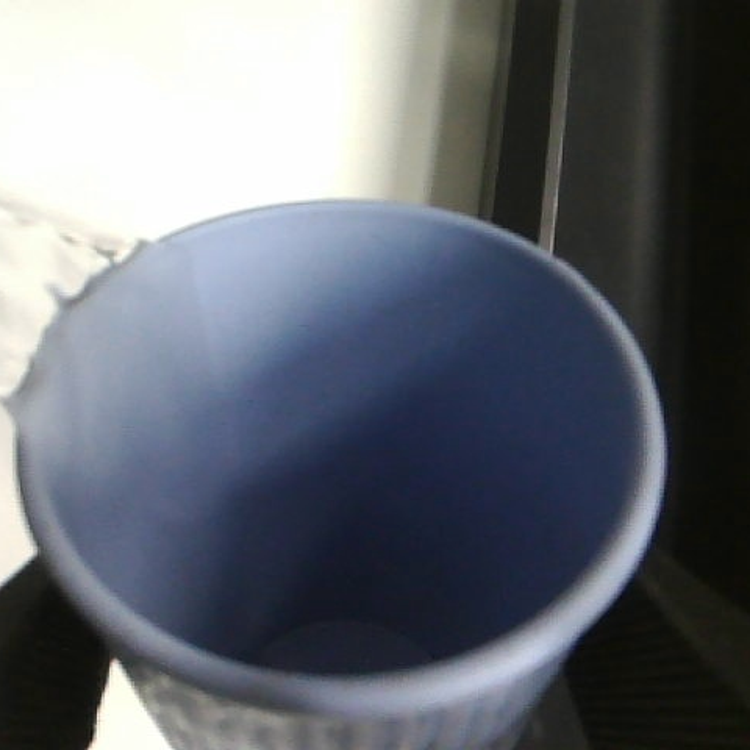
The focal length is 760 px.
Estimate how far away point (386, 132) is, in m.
0.41
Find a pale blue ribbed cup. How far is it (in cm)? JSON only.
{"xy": [342, 441], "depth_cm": 15.5}
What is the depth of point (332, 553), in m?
0.17
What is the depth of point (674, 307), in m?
0.35
